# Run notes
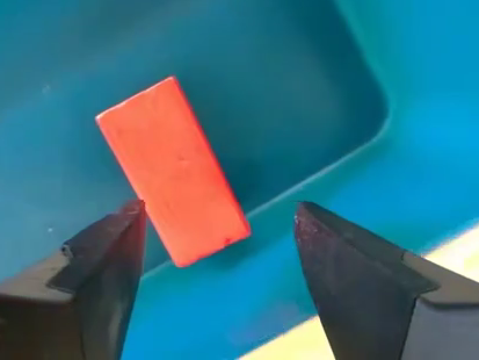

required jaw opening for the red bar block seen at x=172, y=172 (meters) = 0.029
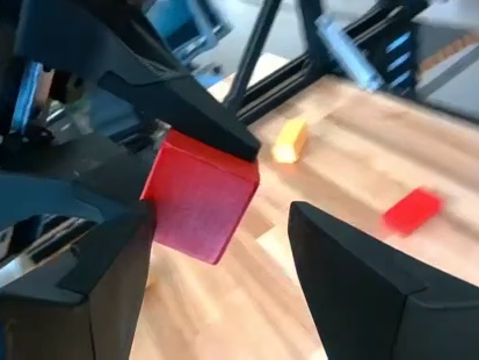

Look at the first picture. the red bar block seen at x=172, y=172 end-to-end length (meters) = 0.060
